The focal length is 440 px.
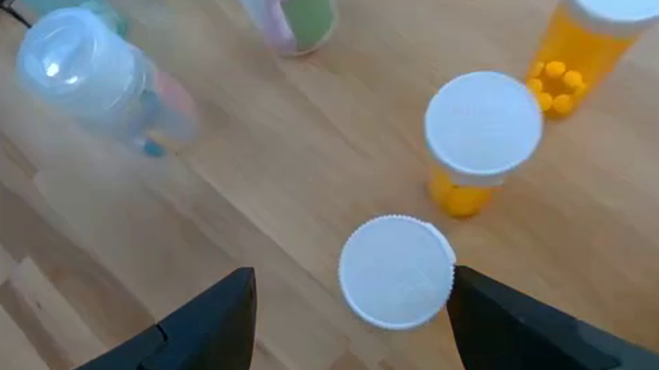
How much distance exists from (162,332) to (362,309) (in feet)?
0.148

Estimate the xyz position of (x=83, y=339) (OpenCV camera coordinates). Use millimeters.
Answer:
(-189, 119, 326)

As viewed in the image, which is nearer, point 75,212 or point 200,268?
point 200,268

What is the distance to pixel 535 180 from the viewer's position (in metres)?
0.156

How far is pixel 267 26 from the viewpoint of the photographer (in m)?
0.168

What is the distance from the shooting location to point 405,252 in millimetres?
99

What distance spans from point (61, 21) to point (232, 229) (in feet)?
0.683

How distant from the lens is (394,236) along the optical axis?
0.101 meters

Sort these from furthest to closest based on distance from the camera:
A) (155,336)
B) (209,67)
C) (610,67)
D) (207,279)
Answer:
(207,279)
(209,67)
(610,67)
(155,336)

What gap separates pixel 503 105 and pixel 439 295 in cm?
4.8

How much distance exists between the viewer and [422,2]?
0.181 metres

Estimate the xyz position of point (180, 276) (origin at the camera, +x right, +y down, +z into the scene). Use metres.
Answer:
(-0.112, 0.069, 0.324)

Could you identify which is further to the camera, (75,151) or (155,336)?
(75,151)

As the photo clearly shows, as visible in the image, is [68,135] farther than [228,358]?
Yes

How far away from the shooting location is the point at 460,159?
4.21 inches

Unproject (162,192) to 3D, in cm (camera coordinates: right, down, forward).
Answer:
(-13.2, 0.6, 34.6)

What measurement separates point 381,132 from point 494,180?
0.068m

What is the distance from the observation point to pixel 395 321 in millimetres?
96

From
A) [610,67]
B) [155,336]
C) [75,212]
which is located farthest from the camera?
[75,212]

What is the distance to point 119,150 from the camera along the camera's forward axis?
1.191 ft

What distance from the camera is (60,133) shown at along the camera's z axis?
378mm

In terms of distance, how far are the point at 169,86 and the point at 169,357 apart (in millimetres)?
131

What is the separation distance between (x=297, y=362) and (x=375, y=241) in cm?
22.2
